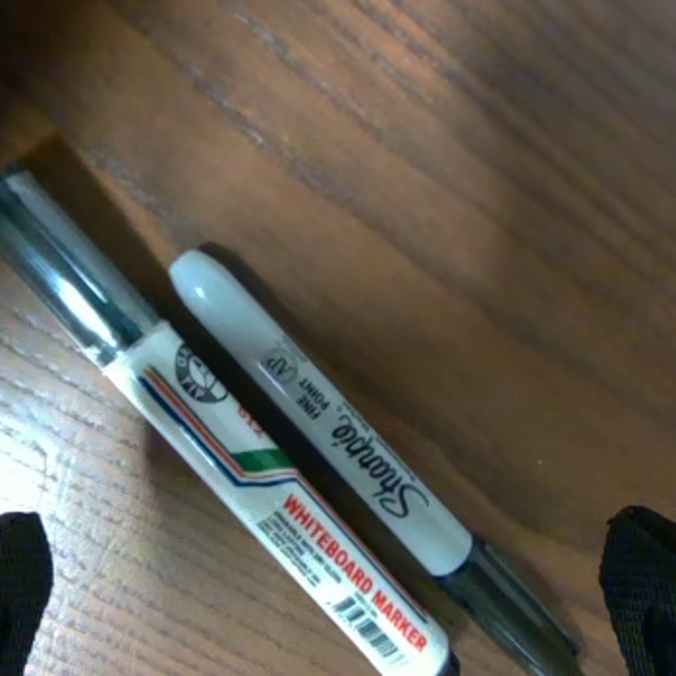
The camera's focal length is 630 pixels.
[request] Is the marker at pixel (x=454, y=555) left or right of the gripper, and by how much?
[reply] Right 2.9 cm.
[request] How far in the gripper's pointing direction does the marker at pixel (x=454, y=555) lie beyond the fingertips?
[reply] ~2.9 cm.
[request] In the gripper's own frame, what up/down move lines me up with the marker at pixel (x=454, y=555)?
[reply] Down 2.8 cm.
